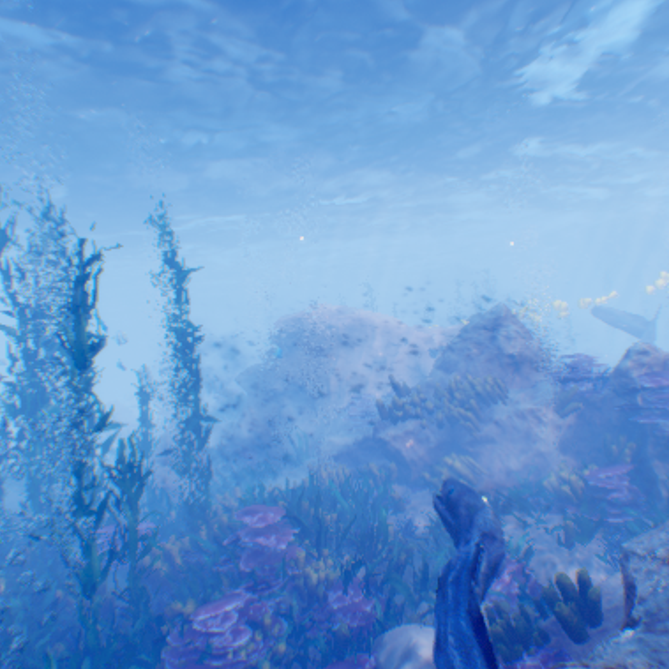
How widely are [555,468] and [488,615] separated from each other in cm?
489

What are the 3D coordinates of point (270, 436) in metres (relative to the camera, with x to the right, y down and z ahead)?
(-2.41, 3.97, 22.29)

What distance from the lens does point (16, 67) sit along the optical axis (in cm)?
1611

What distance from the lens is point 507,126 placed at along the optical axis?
24.2m

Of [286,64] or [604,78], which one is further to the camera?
[604,78]

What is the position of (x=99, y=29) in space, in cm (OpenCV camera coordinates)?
(-593, -780, 1452)

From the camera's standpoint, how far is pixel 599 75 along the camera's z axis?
19760 mm

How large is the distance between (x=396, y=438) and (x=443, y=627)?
786 centimetres

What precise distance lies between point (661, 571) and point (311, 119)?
1985 centimetres

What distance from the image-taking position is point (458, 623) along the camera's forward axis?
5.12 metres

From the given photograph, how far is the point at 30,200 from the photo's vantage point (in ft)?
95.2

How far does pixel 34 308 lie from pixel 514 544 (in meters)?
10.3

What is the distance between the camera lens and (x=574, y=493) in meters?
10.1

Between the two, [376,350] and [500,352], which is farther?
[376,350]

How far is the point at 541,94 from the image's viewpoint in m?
21.1

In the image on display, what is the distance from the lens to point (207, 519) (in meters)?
11.6

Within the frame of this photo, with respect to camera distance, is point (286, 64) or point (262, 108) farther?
point (262, 108)

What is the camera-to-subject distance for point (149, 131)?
70.4 ft

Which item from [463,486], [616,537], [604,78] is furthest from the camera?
[604,78]

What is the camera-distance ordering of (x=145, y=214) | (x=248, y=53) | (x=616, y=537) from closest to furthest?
(x=616, y=537) → (x=248, y=53) → (x=145, y=214)

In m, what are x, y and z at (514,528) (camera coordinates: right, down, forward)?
(3.40, 3.62, 10.50)

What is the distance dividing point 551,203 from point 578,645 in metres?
40.6

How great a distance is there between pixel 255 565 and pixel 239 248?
41.4 m
